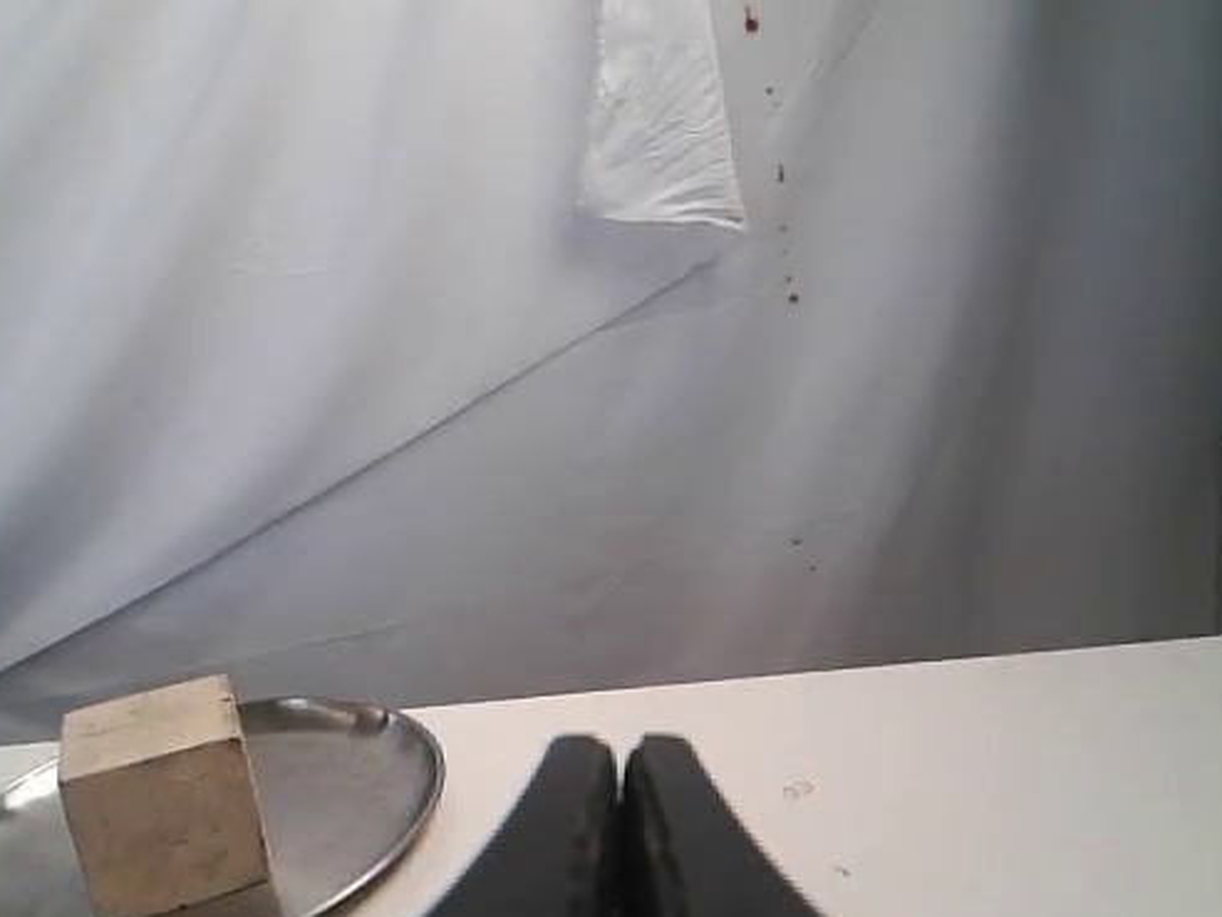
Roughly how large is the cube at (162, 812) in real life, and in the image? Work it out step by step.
Real size ≈ 10.8 cm
Endpoints: (133, 694), (186, 906)
Apparent size = √((186 - 133)² + (906 - 694)²) = 219 px
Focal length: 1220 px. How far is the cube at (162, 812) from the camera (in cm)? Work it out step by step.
Depth = focal length × real size / apparent size = 1220 × 10.8 / 219 = 60.2 cm
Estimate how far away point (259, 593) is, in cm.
129.6
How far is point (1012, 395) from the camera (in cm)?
124.7
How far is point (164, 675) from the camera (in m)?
1.326
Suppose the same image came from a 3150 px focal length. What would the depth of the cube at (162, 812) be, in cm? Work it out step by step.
Depth = focal length × real size / apparent size = 3150 × 10.8 / 219 = 155.3 cm
